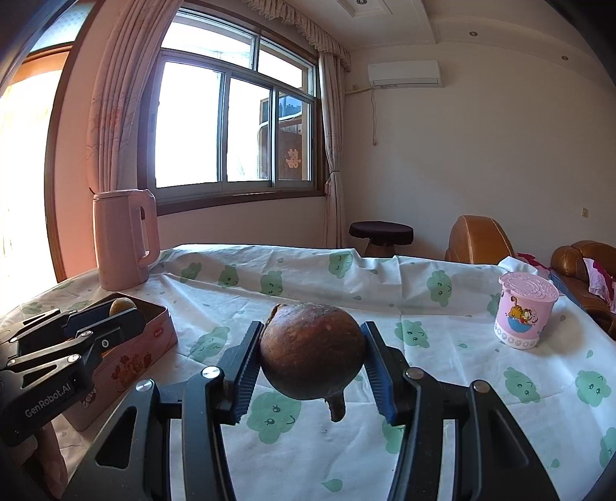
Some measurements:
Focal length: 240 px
I want to know how far the spot at pixel 374,110 is from the camera.
(A) 211cm
(B) 144cm
(C) 98cm
(D) 310cm
(A) 211cm

Which one's nearer, the spot at pixel 162,106 or the spot at pixel 245,266?
(A) the spot at pixel 245,266
(B) the spot at pixel 162,106
(A) the spot at pixel 245,266

Range to the spot at pixel 274,165?
(A) 86cm
(B) 181cm
(C) 383cm
(B) 181cm

Estimate how far from the lens the spot at pixel 193,80 is.
(A) 35cm
(B) 104cm
(C) 61cm
(B) 104cm

Does the spot at pixel 273,358 lie farther from the camera than the spot at pixel 370,245?
(A) No
(B) Yes
(A) No

